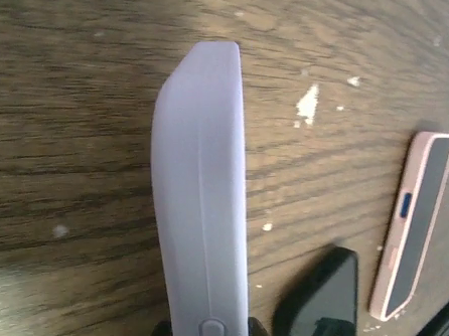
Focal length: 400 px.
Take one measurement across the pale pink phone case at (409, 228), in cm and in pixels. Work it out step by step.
True span ≈ 15.0 cm
Edge pixels: (385, 320), (436, 133)
Span in pixels = √((436 - 385)² + (320 - 133)²) = 194 px
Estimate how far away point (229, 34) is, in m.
0.133
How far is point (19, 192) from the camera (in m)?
0.098
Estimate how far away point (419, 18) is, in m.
0.239
